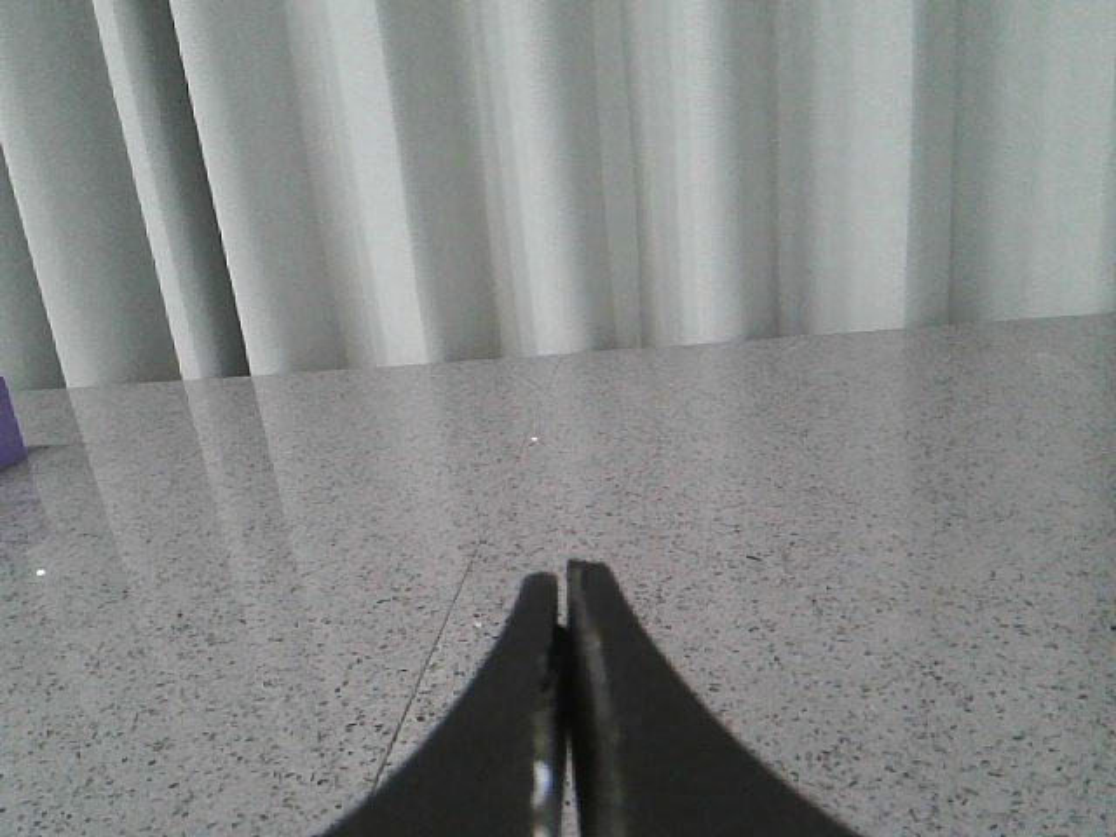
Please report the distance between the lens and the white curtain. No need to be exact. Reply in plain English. The distance from the camera to the white curtain is 737 millimeters.
